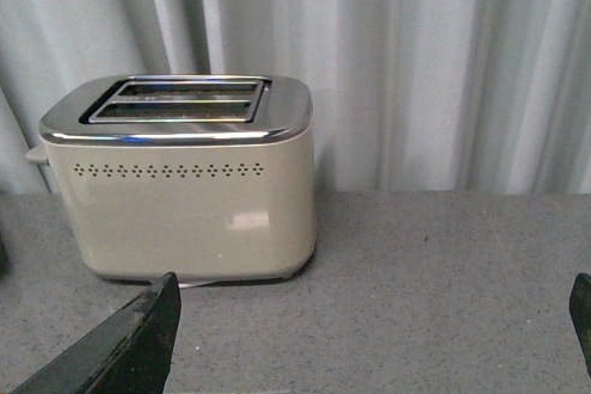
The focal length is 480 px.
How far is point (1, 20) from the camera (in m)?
0.580
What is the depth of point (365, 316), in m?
0.470
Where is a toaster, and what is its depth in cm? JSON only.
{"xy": [183, 186], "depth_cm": 43.2}
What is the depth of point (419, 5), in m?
0.569
